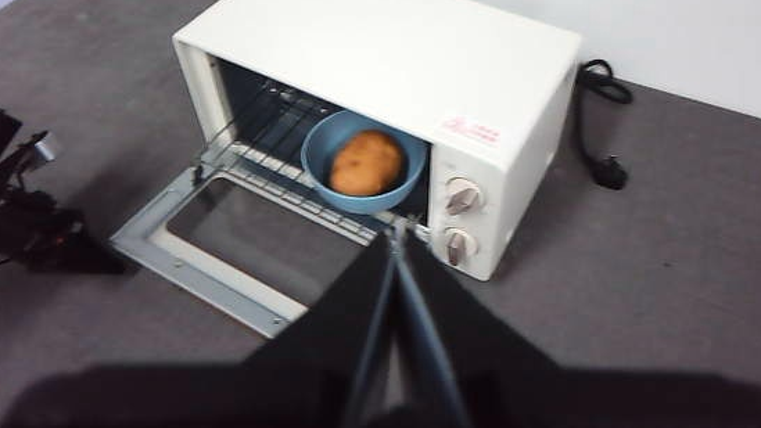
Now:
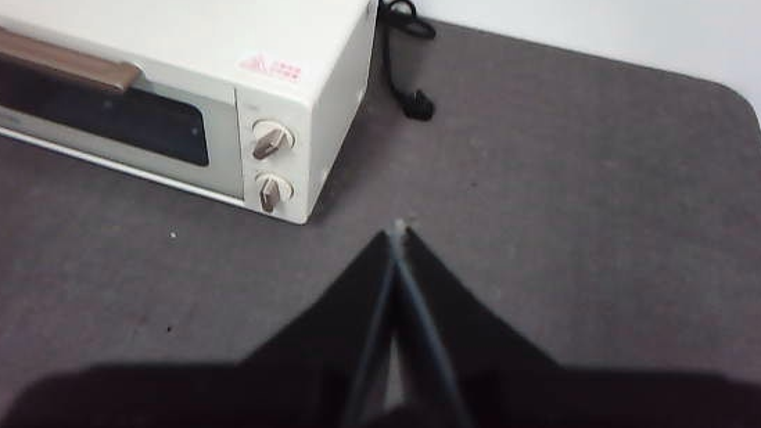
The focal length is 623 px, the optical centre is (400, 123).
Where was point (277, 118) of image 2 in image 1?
[472, 177]
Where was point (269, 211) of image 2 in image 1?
[454, 264]
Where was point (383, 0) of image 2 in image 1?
[581, 65]
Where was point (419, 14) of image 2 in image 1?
[616, 77]
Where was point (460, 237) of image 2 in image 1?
[648, 320]
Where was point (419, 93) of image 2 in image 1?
[611, 160]
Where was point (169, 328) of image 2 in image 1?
hidden
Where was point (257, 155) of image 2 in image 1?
[449, 210]
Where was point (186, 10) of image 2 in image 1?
[398, 70]
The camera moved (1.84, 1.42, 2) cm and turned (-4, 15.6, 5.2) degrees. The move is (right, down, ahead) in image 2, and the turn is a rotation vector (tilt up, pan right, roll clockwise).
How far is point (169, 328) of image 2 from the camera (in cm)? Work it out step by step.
Same point in image 1: hidden, so can't triangulate
Depth ≈ 55.9 cm
